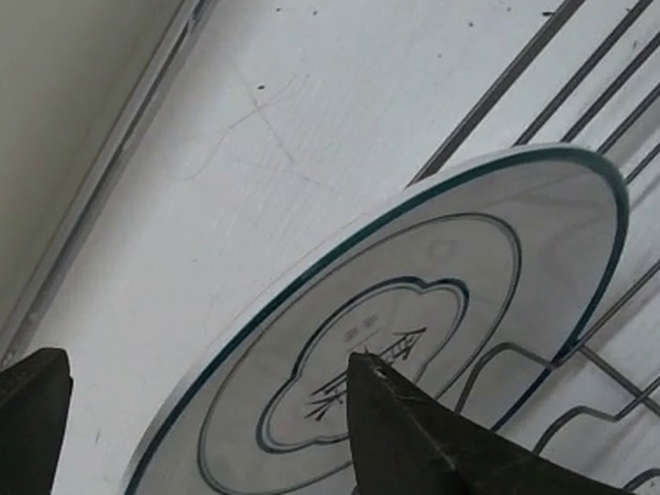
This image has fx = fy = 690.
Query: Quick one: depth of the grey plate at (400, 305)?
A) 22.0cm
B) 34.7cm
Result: A
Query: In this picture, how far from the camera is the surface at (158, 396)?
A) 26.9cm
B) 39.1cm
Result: B
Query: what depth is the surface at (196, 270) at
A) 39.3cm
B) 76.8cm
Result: A
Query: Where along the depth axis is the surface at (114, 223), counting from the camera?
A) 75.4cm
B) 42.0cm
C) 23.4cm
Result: B
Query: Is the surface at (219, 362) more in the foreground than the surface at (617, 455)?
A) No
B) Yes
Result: B
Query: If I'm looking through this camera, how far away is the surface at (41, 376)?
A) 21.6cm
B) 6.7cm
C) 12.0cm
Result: C
